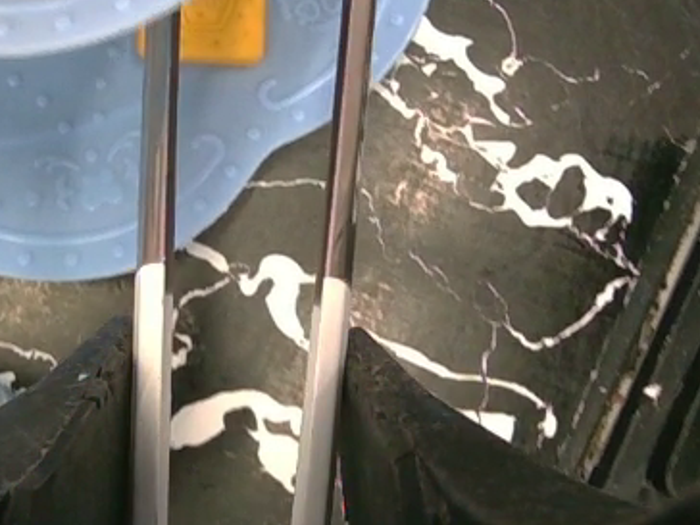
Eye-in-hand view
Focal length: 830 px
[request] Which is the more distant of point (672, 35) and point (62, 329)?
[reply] point (672, 35)
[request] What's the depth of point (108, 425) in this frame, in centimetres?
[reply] 10.5 centimeters
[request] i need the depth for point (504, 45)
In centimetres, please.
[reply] 25.9 centimeters
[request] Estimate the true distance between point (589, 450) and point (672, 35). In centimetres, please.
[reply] 13.2 centimeters
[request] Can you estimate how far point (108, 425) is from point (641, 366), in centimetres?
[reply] 20.4 centimeters
